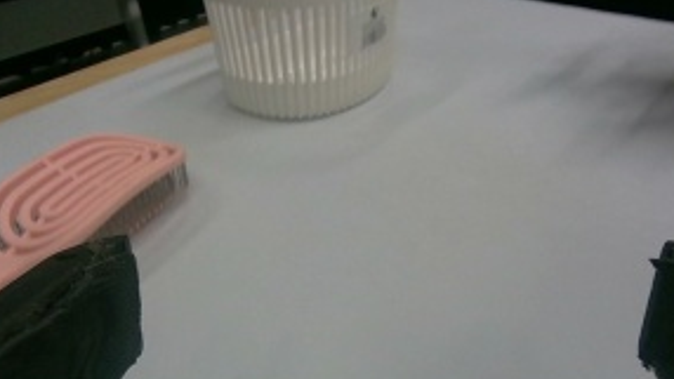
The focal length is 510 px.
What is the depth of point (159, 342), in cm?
23.2
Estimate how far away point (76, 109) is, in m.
0.416
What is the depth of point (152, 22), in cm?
203.0
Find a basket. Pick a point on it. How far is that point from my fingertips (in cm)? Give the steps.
Where the fingertips would meet: pixel (385, 272), depth ~ 11.4 cm
Basket: pixel (302, 8), depth ~ 33.0 cm
Forward = object depth - fingertip depth = 33.0 - 11.4 = 21.6 cm
Right of the fingertips ~ -3.5 cm
Down from the fingertips ~ -15.6 cm
Distance = sqrt(forward**2 + right**2 + down**2) = sqrt(21.6**2 + (-3.5)**2 + (-15.6)**2) = 26.9 cm
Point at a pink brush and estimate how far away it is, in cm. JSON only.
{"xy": [93, 189], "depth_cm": 26.9}
